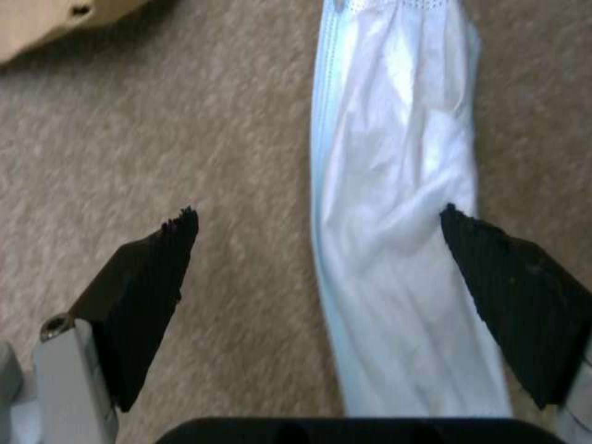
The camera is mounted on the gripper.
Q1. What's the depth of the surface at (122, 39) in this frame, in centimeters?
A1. 16.8 cm

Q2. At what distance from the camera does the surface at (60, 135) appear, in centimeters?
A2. 15.7 cm

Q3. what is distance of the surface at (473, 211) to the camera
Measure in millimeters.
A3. 122 mm

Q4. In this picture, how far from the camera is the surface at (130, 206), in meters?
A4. 0.146 m

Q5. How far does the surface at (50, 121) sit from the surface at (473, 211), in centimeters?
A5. 21.2 cm

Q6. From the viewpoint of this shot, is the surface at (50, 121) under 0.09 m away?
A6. no

